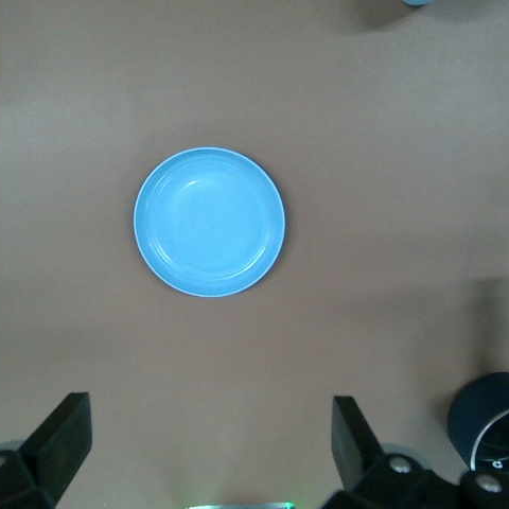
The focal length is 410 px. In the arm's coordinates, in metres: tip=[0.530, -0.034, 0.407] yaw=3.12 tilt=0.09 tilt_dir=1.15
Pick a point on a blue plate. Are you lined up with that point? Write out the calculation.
Blue plate: at (210, 211)
Going straight down, the gripper lands at: (241, 241)
Offset right in the picture ~ -0.041 m
Offset up in the picture ~ 0.041 m
Picture right, in the arm's axes = (cos(yaw), sin(yaw)) = (cos(3.12), sin(3.12)) = (-1.000, 0.022)
Picture up, in the arm's axes = (-sin(yaw), cos(yaw)) = (-0.022, -1.000)
Move = offset right * picture right + offset up * picture up = -0.041 * (-1.000, 0.022) + 0.041 * (-0.022, -1.000) = (0.040, -0.042) m
Target = tip + move = (0.530, -0.034) + (0.040, -0.042) = (0.570, -0.076) m
Distance to move = sqrt(0.040**2 + (-0.042)**2) = 0.058 m
Lined up (within 0.02 m)? 0.058 >= 0.02, so no
